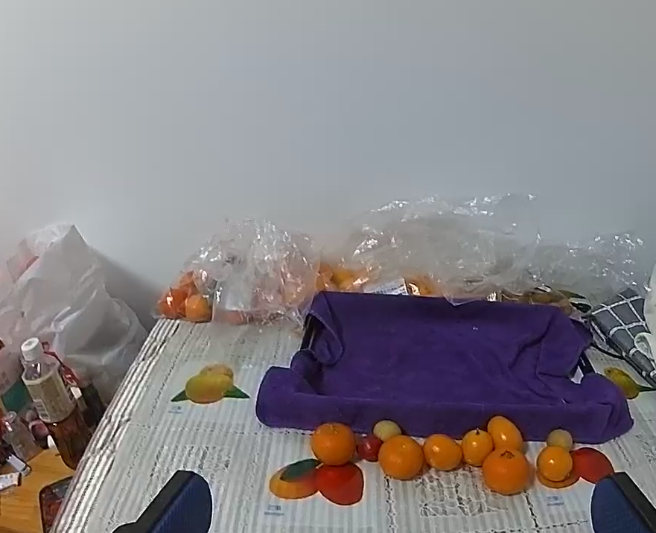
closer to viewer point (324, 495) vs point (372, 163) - point (324, 495)
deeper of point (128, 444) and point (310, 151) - point (310, 151)
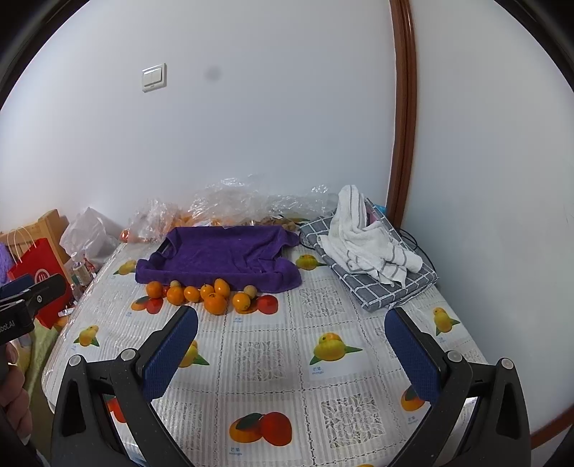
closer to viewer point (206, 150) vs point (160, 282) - point (160, 282)
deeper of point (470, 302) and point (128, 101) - point (128, 101)
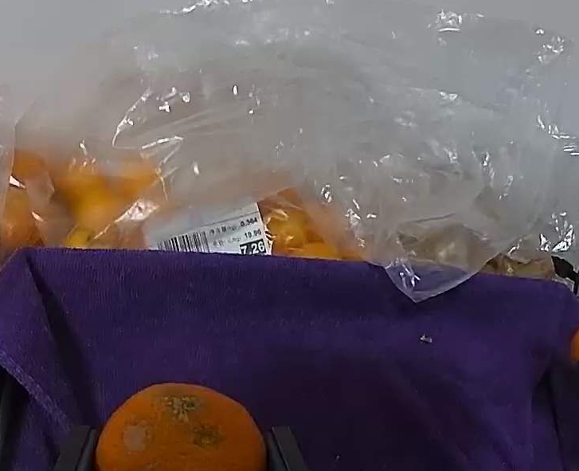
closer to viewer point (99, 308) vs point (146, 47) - point (99, 308)
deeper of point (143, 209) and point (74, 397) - point (143, 209)
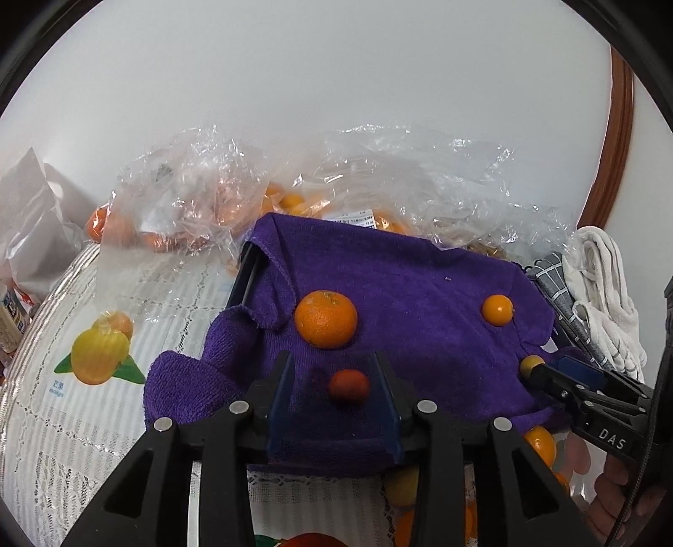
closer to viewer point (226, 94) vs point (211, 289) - point (211, 289)
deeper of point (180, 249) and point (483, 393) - point (180, 249)
